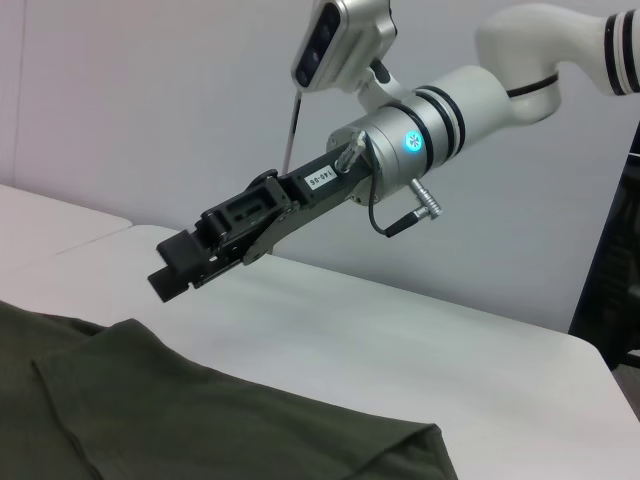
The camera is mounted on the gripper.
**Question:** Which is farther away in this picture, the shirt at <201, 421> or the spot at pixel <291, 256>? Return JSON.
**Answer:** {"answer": "spot at pixel <291, 256>"}

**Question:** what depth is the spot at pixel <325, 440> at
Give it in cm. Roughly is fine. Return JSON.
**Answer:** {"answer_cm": 40}

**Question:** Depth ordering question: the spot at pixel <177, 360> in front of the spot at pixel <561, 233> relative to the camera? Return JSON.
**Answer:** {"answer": true}

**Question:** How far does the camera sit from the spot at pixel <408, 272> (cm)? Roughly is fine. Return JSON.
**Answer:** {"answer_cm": 78}

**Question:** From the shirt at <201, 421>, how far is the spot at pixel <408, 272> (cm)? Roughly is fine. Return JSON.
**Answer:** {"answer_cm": 44}

